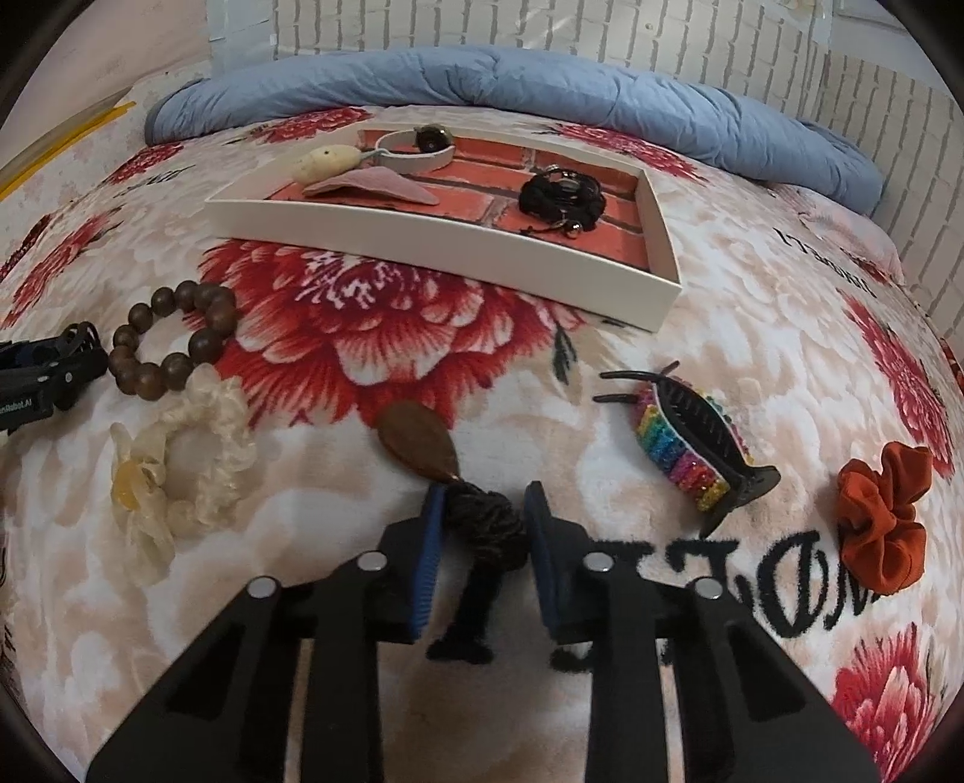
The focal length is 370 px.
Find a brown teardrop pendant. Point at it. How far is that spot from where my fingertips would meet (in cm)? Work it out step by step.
Where the fingertips would meet: at (486, 497), depth ≈ 12.9 cm
Brown teardrop pendant: at (419, 443), depth ≈ 13.4 cm
Forward = object depth - fingertip depth = 13.4 - 12.9 = 0.5 cm
Right of the fingertips ≈ -2.4 cm
Down from the fingertips ≈ -1.9 cm
Distance = sqrt(forward^2 + right^2 + down^2) = sqrt(0.5^2 + (-2.4)^2 + (-1.9)^2) = 3.1 cm
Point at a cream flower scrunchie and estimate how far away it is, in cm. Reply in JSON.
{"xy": [181, 458], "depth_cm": 11.7}
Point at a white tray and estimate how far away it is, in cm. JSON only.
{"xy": [434, 253], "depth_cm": 19.4}
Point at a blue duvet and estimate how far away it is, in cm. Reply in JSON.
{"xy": [513, 91], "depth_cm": 54.0}
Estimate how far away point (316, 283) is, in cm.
19.3
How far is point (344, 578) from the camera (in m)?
0.068
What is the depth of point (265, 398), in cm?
14.1
